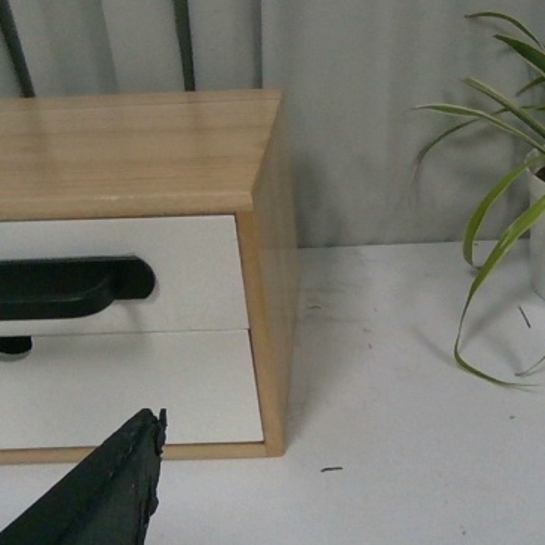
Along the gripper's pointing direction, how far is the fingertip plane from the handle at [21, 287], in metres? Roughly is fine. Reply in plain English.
The forward offset of the handle at [21, 287] from the gripper's fingertips along the gripper's axis is 0.21 m.
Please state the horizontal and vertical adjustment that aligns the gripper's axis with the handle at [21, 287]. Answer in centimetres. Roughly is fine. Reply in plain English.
The sideways and vertical offset from the gripper's axis to the handle at [21, 287] is 18 cm left and 10 cm down.
